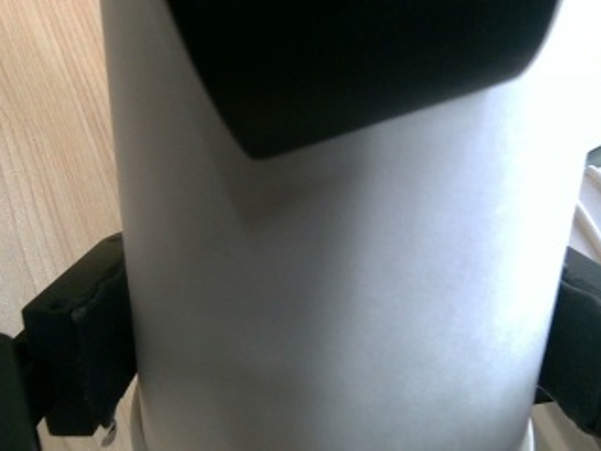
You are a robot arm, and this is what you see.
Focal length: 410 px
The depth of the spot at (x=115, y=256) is 7.8 centimetres.
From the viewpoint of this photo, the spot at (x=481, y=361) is 5.7 centimetres away.
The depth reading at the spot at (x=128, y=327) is 7.6 centimetres.
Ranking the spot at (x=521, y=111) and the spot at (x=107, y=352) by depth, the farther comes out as the spot at (x=107, y=352).
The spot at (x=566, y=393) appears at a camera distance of 7.2 centimetres.
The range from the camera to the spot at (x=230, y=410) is 6.0 centimetres.
